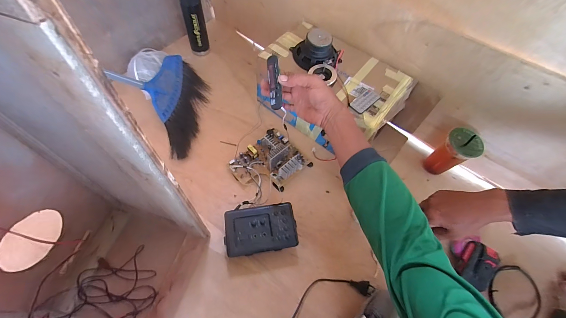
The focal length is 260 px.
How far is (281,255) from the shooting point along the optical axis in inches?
25.80

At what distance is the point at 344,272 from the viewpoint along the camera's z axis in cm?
64.6

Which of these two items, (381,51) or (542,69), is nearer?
(542,69)

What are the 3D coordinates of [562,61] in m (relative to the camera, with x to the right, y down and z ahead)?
(0.557, -0.194, 0.520)

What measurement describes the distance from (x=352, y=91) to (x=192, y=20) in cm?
56.2

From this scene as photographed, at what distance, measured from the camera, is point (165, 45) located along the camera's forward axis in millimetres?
961

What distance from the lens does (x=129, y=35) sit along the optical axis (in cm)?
83.5

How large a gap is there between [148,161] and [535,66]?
718 millimetres

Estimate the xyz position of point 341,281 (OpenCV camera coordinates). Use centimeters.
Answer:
(14.3, 30.1, 63.8)

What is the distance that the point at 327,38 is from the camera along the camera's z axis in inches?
26.02

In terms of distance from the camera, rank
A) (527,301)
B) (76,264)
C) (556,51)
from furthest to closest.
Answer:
(527,301) > (76,264) > (556,51)

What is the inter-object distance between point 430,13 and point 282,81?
0.382m

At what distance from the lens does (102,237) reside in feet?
2.053

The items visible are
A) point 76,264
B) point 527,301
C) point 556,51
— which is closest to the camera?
point 556,51

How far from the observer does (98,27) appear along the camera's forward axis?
0.744 m

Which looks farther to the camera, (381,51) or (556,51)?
(381,51)

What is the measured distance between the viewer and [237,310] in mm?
593

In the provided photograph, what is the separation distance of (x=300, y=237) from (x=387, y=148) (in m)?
0.402

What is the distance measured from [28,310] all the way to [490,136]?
1.086 meters

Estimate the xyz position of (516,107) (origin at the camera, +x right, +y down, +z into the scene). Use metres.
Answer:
(0.548, -0.120, 0.612)

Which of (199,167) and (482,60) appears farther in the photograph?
(199,167)

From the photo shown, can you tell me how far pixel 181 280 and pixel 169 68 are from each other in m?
0.624

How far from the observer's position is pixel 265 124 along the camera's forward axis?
82.5cm
